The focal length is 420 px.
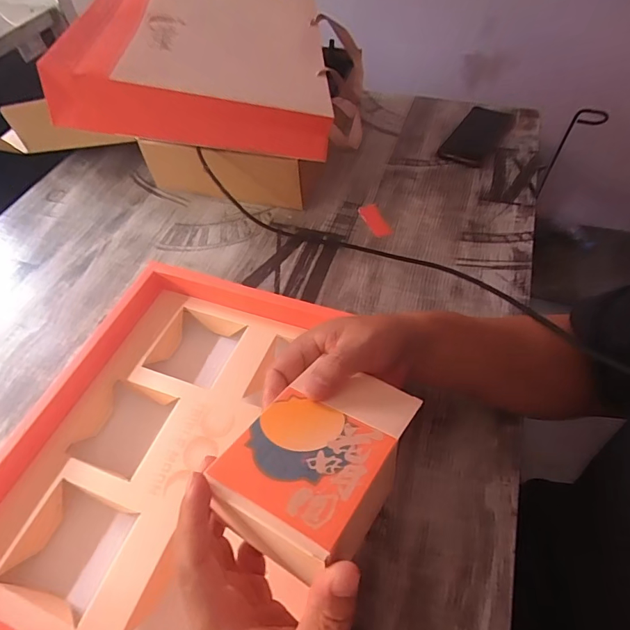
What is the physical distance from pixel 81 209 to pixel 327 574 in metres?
0.671

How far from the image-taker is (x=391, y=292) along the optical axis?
538 mm

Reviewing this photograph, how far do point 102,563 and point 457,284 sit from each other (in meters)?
0.480

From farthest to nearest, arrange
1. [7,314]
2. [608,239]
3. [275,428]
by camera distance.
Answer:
[608,239]
[7,314]
[275,428]

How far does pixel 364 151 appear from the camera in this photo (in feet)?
2.327

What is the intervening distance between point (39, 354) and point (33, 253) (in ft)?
0.599

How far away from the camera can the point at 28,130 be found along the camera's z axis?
2.290 feet

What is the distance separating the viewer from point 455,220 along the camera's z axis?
2.008ft

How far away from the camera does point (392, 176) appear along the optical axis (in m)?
0.679

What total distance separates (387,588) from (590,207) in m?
1.487

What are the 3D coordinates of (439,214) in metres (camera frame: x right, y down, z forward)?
(0.182, -0.147, 0.620)

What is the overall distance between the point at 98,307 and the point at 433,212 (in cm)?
48.6

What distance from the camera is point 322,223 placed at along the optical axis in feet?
2.032

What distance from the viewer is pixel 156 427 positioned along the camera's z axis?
49.8 centimetres

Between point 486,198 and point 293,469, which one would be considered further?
point 486,198

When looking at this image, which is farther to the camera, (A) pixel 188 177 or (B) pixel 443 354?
(A) pixel 188 177

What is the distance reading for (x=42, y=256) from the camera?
23.92 inches

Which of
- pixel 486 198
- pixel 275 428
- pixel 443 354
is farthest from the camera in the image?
pixel 486 198

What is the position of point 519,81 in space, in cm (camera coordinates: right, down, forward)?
(63.7, -73.0, 132.1)

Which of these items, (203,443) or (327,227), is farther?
(327,227)

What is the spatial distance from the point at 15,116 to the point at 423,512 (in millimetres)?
813

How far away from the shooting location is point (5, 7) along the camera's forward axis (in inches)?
41.19

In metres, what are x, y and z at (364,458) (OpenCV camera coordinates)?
(0.029, 0.086, 0.254)
